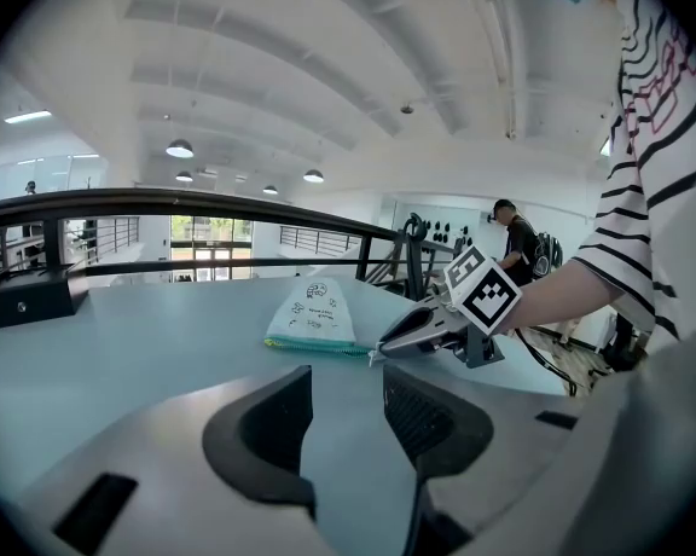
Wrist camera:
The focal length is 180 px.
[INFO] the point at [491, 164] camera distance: 2.75 m.
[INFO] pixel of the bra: Can't see any bra.
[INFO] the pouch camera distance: 0.31 m.
